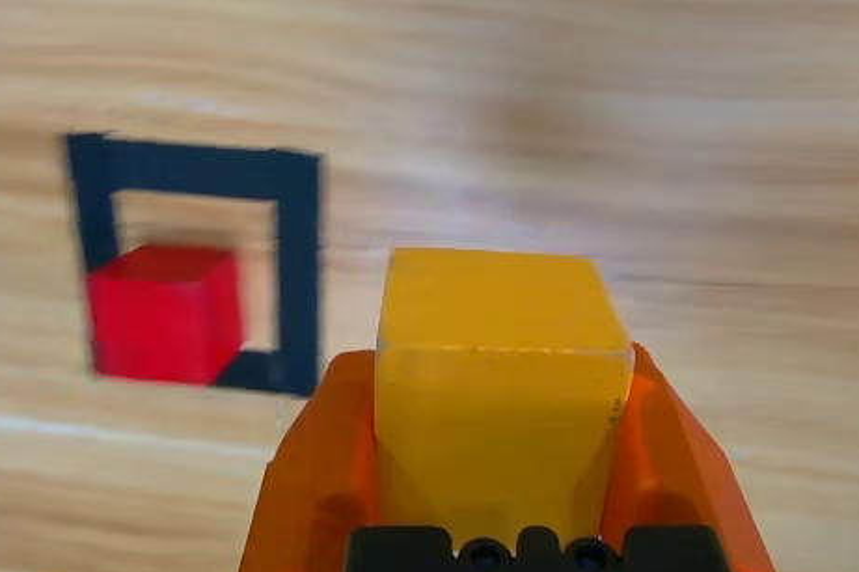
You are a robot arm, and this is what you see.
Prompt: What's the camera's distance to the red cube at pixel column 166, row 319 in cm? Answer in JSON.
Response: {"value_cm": 25.8}

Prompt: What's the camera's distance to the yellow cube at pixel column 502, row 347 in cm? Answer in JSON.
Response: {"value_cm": 11.4}

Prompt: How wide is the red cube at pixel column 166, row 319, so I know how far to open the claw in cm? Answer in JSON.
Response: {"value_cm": 5.3}

